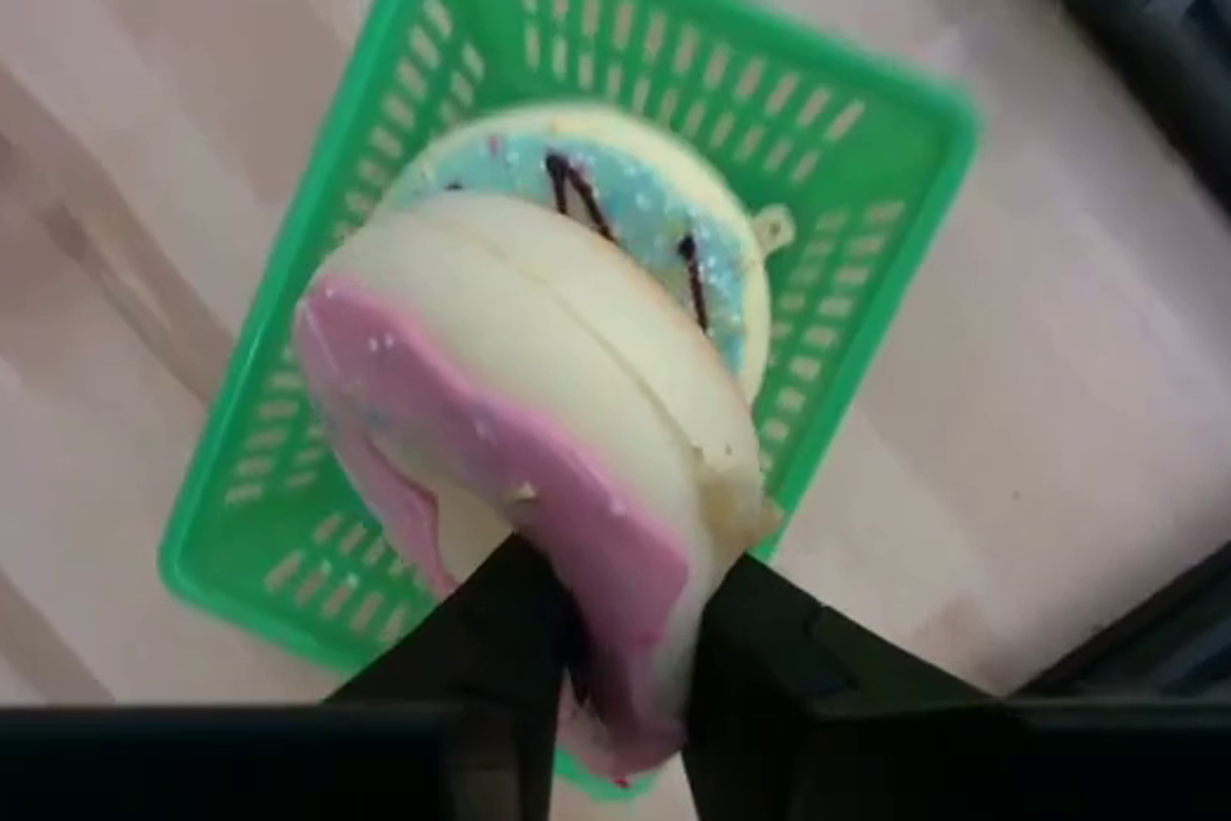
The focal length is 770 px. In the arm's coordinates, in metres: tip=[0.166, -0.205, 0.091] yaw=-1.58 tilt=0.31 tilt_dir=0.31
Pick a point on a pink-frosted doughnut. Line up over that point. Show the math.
Pink-frosted doughnut: pixel (531, 449)
Going straight down, the gripper lands at: (621, 549)
Offset right in the image ≈ -0.008 m
Offset up in the image ≈ 0.018 m
Image right, in the arm's axes = (cos(yaw), sin(yaw)) = (cos(-1.58), sin(-1.58)) = (-0.009, -1.000)
Image up, in the arm's axes = (-sin(yaw), cos(yaw)) = (1.000, -0.009)
Move = offset right × image right + offset up × image up = -0.008 × (-0.009, -1.000) + 0.018 × (1.000, -0.009) = (0.018, 0.008) m
Target = tip + move = (0.166, -0.205) + (0.018, 0.008) = (0.184, -0.197) m
Distance to move = √(0.018² + 0.008²) = 0.01970 m
Lined up already (within 0.02 m)? 0.01970 < 0.02, so yes
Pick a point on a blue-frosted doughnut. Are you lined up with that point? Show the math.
Blue-frosted doughnut: pixel (576, 175)
Going straight down, the gripper lands at: (621, 549)
Offset right in the image ≈ -0.009 m
Offset up in the image ≈ 0.061 m
Image right, in the arm's axes = (cos(yaw), sin(yaw)) = (cos(-1.58), sin(-1.58)) = (-0.009, -1.000)
Image up, in the arm's axes = (-sin(yaw), cos(yaw)) = (1.000, -0.009)
Move = offset right × image right + offset up × image up = -0.009 × (-0.009, -1.000) + 0.061 × (1.000, -0.009) = (0.061, 0.008) m
Target = tip + move = (0.166, -0.205) + (0.061, 0.008) = (0.227, -0.197) m
Distance to move = √(0.061² + 0.008²) = 0.062 m
Lined up (within 0.02 m)? 0.062 ≥ 0.02, so no
